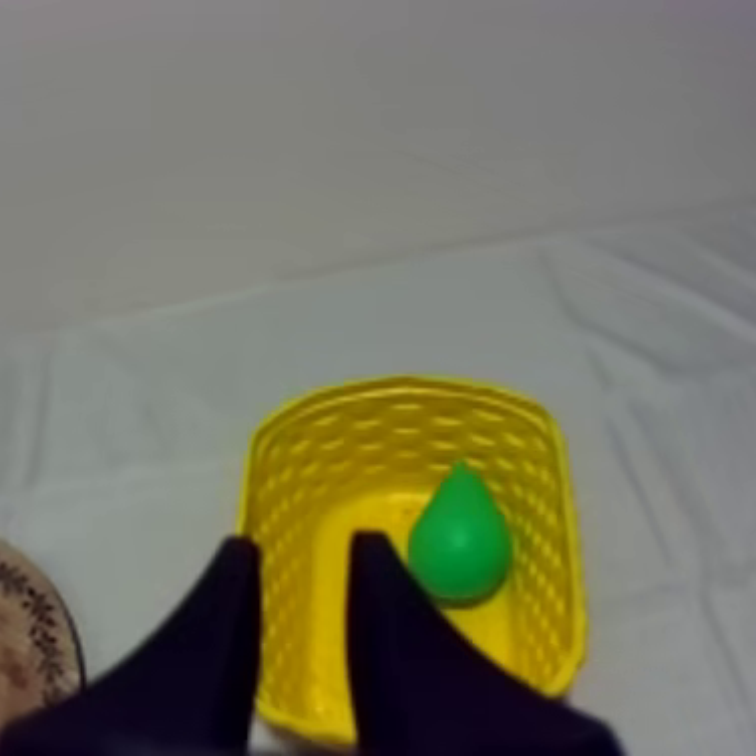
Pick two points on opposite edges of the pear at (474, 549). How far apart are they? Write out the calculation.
Real size: about 6.4 cm
Opposite edges: (423, 511), (507, 574)
Size in the image = sqrt((507 - 423)^2 + (574 - 511)^2) = 105 px
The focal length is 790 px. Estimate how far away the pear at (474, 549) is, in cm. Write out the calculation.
Distance = focal length * real size / size in the image = 790 * 6.4 / 105 = 48.2 cm
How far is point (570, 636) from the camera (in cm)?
36.0
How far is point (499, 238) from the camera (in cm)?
68.8
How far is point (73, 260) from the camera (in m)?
0.643
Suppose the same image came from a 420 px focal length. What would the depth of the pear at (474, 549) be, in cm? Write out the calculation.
Distance = focal length * real size / size in the image = 420 * 6.4 / 105 = 25.6 cm
